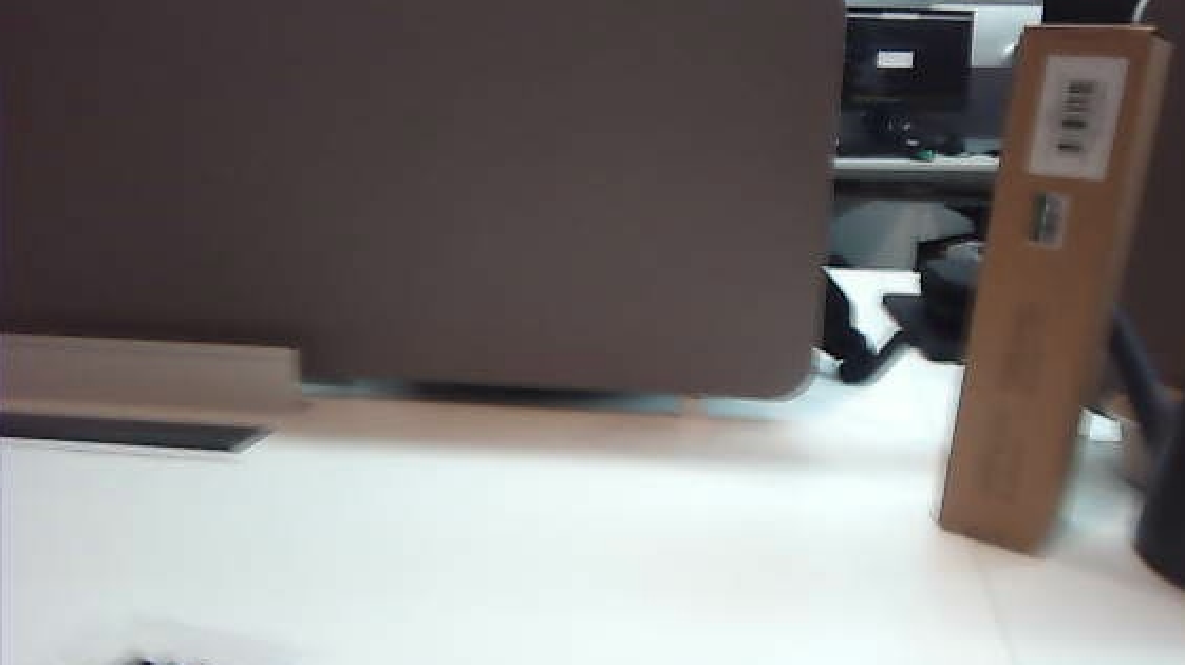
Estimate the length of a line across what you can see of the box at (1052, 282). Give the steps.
Physical span ~ 29.6 cm
Edge pixels: (1004, 543), (1099, 28)
Apparent span = sqrt((1099 - 1004)**2 + (543 - 28)**2) = 524 px
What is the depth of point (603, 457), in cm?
73.2
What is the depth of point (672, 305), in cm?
77.4
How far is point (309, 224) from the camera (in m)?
0.772
